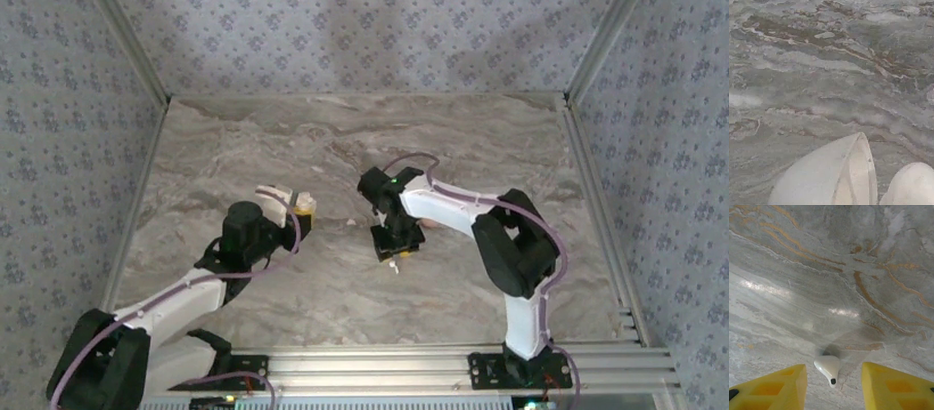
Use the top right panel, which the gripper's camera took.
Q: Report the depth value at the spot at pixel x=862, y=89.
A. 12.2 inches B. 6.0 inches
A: A
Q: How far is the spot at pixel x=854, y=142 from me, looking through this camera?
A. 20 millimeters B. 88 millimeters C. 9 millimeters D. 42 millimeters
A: B
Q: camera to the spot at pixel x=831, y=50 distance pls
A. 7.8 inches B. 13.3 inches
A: B
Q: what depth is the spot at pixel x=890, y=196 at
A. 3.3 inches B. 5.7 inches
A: A
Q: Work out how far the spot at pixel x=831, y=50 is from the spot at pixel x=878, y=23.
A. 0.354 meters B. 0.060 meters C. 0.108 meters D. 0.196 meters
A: B
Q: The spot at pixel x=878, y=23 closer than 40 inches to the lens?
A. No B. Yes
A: B
